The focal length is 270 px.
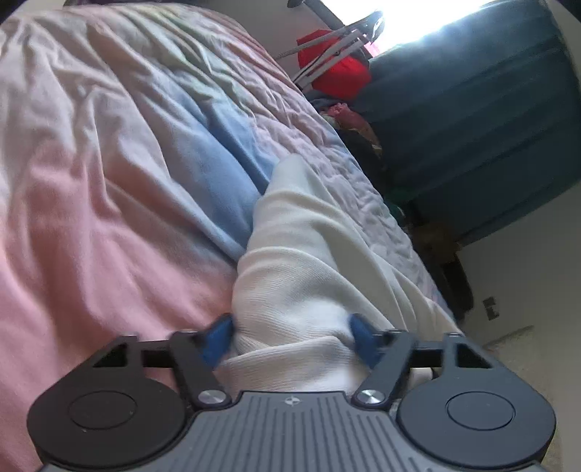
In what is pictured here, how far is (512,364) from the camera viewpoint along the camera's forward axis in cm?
104.3

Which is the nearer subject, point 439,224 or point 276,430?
point 276,430

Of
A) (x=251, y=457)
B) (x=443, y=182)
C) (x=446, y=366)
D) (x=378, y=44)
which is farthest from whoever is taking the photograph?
(x=443, y=182)

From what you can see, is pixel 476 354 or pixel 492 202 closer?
pixel 476 354

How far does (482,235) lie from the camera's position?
1.710 meters

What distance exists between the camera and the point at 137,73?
0.545ft

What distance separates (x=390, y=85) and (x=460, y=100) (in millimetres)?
451

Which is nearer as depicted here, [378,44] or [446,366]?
[446,366]

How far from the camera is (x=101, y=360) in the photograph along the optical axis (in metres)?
0.070

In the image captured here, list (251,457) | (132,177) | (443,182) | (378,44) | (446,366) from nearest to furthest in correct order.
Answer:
(251,457)
(446,366)
(132,177)
(378,44)
(443,182)

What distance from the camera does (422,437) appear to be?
1.82 inches

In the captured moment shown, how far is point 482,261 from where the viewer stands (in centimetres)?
161.1

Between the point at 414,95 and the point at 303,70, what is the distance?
670 mm

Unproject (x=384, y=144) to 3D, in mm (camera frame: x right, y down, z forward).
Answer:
(542, -655, 1453)

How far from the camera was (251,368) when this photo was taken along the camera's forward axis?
10.3 centimetres

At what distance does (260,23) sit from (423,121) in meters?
1.164

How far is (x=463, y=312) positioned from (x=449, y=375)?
71.57 inches

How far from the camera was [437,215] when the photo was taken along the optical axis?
66.75 inches

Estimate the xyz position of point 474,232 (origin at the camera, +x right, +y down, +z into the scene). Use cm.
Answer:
(137.5, -16.4, 171.4)

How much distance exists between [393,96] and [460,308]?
1.364 meters

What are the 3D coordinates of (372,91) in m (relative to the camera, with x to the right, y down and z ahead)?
(0.443, -0.910, 1.264)

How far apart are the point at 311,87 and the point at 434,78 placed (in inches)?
28.57

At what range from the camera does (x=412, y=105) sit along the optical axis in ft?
4.176
